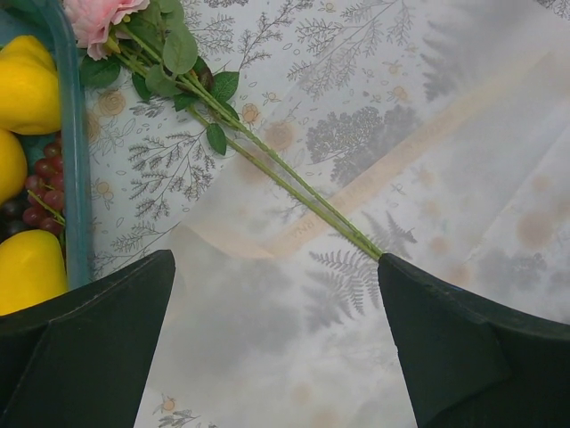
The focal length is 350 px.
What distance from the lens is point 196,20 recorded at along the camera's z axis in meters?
0.364

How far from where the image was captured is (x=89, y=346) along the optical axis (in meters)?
0.084

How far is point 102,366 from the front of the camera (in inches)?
3.58

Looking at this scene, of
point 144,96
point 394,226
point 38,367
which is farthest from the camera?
point 394,226

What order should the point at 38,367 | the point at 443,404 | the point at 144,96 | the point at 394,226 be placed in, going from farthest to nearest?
the point at 394,226
the point at 144,96
the point at 443,404
the point at 38,367

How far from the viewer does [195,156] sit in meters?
0.365

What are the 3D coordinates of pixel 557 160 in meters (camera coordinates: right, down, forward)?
(0.321, -0.066, 0.396)

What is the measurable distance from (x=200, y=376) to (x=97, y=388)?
0.307 metres

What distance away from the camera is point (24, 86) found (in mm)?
277

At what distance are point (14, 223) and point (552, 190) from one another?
560mm

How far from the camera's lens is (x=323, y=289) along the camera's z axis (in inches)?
14.82

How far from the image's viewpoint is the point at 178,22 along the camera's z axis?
333 millimetres

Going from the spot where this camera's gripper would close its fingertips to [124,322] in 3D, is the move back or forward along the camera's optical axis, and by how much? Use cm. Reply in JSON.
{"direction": "back", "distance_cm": 4.6}

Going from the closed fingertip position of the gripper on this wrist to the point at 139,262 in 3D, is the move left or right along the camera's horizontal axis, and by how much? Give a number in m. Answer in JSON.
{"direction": "left", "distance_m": 0.048}

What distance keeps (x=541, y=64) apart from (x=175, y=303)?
48.6 cm

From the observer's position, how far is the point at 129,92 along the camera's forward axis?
1.179 ft

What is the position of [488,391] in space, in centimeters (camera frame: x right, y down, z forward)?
(4.4, 3.6, 7.2)

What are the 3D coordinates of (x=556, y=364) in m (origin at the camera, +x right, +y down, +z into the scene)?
(0.044, 0.023, 0.055)

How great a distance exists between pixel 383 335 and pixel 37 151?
40.7cm

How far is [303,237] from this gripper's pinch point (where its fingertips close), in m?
0.226

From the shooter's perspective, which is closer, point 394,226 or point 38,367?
point 38,367

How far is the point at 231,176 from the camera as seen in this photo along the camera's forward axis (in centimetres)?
36.7

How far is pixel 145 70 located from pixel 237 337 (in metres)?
0.289

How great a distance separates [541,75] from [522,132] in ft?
0.226

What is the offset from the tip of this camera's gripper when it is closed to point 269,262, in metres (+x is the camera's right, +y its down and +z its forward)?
(-0.008, 0.030, 0.222)
